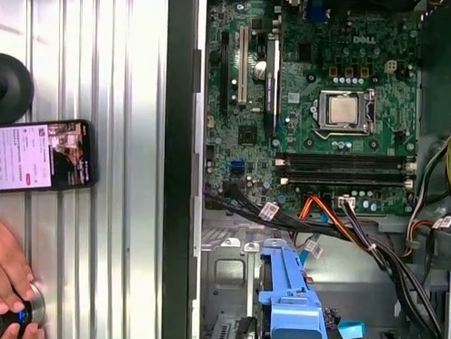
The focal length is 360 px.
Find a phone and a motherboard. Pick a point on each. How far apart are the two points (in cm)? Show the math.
Phone: pixel (36, 156), depth ≈ 41.7 cm
Motherboard: pixel (314, 94), depth ≈ 41.6 cm
Offset in the image plane ≈ 33.1 cm
Depth offset = 41.7 − 41.6 = 0.1 cm
Straight-line distance = √(offset in the image plane² + depth offset²) = √(33.1² + 0.1²) = 33.1 cm
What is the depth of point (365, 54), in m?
0.42
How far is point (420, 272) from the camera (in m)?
0.38
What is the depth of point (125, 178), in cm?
43.3
